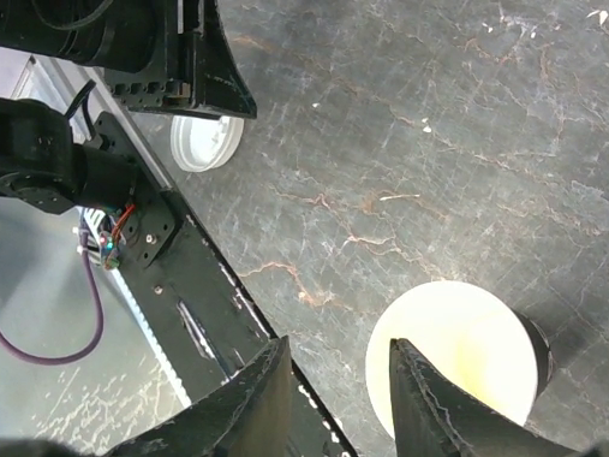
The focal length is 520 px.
(1) can u tell if the smooth white plastic lid near (203, 138) is left or right of gripper
Solution: Left, that's it.
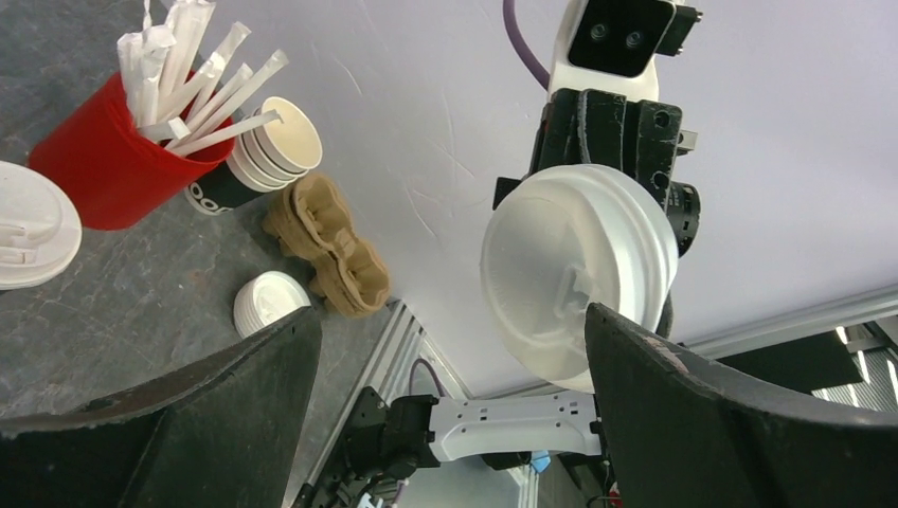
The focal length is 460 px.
(2) can u tell if the smooth white plastic lid near (38, 214) is left or right of gripper
Solution: Left, that's it.
